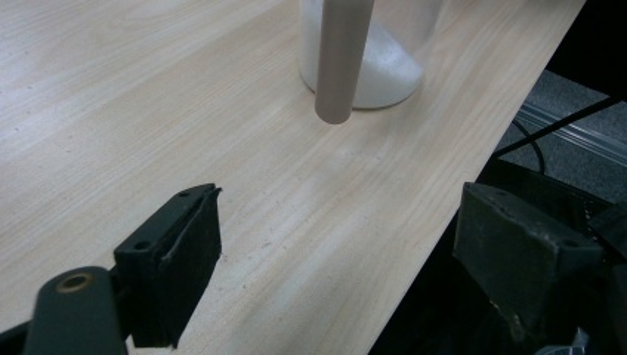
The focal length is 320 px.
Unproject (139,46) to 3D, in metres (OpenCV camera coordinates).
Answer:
(-0.118, -0.089, 0.215)

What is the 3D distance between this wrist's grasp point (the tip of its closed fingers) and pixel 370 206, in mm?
47

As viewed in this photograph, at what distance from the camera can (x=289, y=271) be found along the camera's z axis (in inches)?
5.37

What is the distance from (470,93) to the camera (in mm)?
205

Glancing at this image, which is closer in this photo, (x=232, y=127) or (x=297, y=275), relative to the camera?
(x=297, y=275)

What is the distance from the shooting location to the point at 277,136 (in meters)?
0.18

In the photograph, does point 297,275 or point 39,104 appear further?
point 39,104

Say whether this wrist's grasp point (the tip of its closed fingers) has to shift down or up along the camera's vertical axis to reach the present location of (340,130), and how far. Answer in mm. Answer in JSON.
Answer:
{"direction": "up", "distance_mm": 34}

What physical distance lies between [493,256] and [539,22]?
0.881ft

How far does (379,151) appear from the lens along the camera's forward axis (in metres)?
0.17

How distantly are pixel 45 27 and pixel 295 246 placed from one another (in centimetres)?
23.7

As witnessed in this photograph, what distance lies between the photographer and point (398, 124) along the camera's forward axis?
186mm

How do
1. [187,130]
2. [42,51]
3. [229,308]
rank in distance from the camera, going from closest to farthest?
[229,308], [187,130], [42,51]

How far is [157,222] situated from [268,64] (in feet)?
0.53

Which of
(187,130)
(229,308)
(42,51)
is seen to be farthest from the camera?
(42,51)

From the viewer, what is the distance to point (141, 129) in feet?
0.58

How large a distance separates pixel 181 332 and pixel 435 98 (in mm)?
186

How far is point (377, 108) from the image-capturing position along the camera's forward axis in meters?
0.19

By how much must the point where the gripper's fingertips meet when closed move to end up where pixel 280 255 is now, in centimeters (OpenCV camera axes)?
(-2.4, 2.6, 2.7)

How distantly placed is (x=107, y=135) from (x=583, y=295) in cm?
20.3

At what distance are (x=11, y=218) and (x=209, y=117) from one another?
100 mm

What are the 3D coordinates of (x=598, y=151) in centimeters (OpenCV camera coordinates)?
(83.9, -7.7, 93.9)

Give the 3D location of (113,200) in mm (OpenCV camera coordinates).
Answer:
(-95, 11, 150)

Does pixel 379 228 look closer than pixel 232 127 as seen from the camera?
Yes

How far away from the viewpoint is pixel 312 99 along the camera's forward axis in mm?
196

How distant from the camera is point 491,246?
0.08 m

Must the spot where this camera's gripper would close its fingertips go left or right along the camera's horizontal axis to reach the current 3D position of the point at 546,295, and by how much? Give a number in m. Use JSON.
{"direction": "right", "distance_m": 0.037}
